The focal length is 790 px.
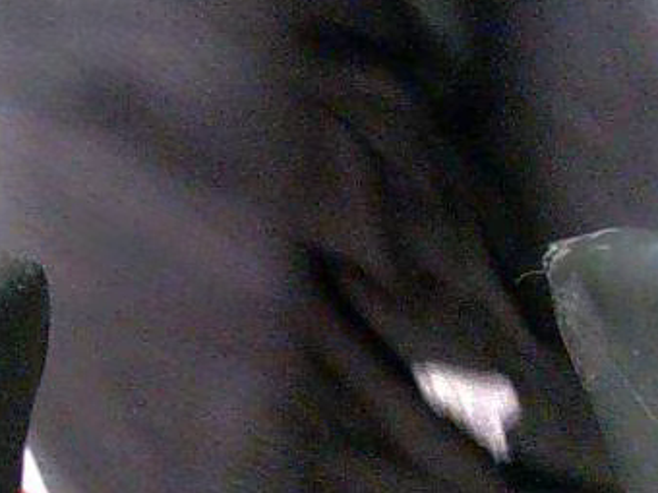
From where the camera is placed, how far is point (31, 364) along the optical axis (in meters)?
0.09

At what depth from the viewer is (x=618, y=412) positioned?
9.0cm

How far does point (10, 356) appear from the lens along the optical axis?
0.259ft

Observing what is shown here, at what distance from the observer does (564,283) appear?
0.10m
